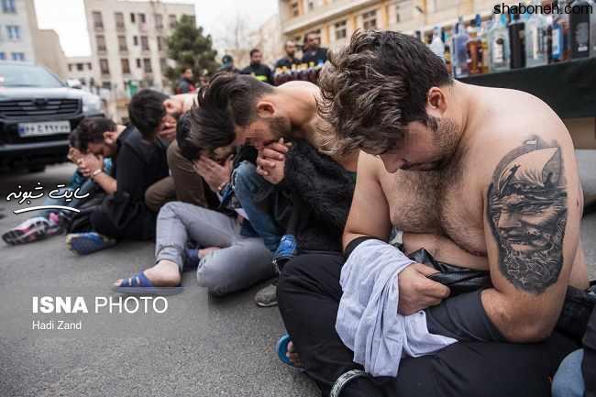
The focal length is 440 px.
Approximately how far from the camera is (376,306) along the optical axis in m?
1.13

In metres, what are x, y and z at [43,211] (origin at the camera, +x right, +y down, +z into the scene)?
(-2.28, 0.11, 3.97)

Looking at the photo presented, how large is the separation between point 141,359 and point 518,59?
2.64m

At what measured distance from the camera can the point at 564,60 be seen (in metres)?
2.44

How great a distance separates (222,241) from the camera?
2.69 m

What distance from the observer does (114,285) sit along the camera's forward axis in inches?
99.0

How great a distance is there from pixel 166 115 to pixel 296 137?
1515 millimetres

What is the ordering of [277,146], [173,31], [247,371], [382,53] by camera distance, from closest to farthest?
[382,53], [247,371], [277,146], [173,31]

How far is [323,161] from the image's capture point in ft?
6.24

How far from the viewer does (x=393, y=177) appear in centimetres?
134

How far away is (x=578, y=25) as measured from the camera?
2.35 meters

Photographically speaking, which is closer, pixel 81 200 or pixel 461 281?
pixel 461 281

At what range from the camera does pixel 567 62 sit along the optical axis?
232 cm

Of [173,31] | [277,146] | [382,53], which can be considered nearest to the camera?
[382,53]

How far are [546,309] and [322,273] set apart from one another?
634mm

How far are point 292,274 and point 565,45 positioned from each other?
2188 millimetres

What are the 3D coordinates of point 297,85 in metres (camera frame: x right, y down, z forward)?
(0.00, -0.57, 2.26)

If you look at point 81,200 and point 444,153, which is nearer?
point 444,153

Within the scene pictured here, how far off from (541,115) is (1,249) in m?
3.98

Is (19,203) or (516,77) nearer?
(516,77)

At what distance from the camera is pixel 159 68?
53.2 meters

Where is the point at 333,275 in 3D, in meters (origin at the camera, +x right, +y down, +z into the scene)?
(0.11, 0.24, 1.40)

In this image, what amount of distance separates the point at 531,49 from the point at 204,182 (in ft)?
7.27
